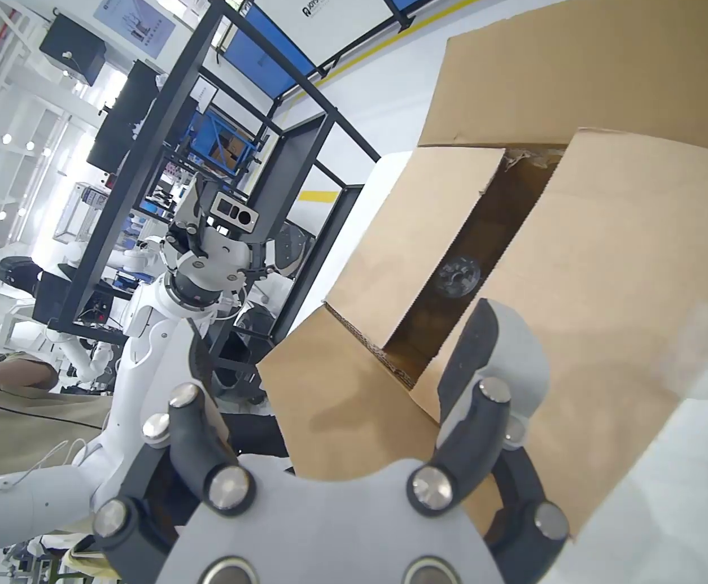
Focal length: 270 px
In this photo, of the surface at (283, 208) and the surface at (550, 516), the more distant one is the surface at (283, 208).
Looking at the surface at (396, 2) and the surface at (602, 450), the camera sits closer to the surface at (602, 450).
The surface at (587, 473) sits 14.0 centimetres from the camera.
